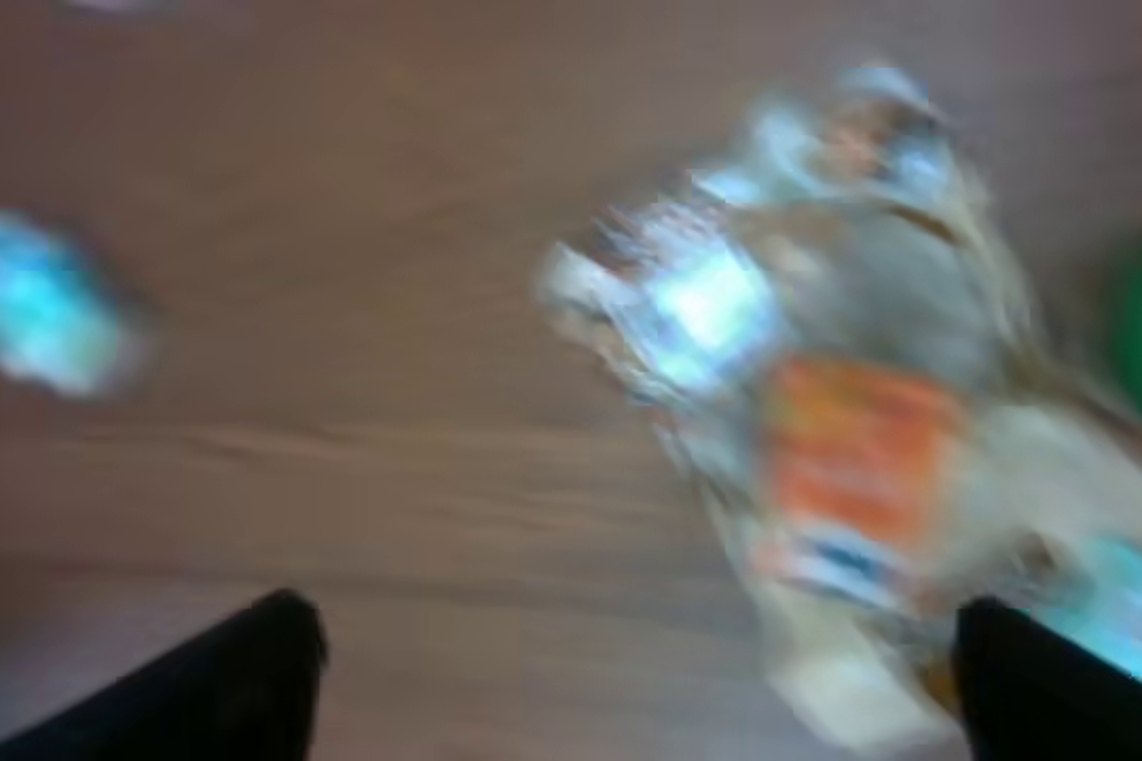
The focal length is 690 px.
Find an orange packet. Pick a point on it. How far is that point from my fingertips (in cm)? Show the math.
Where the fingertips would meet: pixel (650, 629), depth ~ 9.5 cm
Orange packet: pixel (866, 419), depth ~ 20.1 cm
Forward = object depth - fingertip depth = 20.1 - 9.5 = 10.6 cm
Right of the fingertips ~ 6.3 cm
Down from the fingertips ~ -2.2 cm
Total distance = sqrt(forward**2 + right**2 + down**2) = sqrt(10.6**2 + 6.3**2 + (-2.2)**2) = 12.5 cm
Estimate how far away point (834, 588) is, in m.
0.221
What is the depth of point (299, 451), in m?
0.336
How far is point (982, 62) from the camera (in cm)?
23.4
